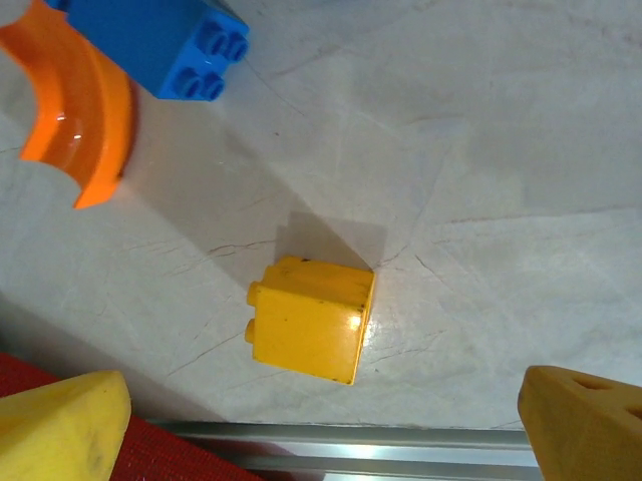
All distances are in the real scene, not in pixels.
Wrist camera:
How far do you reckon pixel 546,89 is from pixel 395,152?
5.1 cm
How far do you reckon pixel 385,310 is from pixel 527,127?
8.4 cm
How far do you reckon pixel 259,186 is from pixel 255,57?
4.7 cm
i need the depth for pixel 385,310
16.1 cm
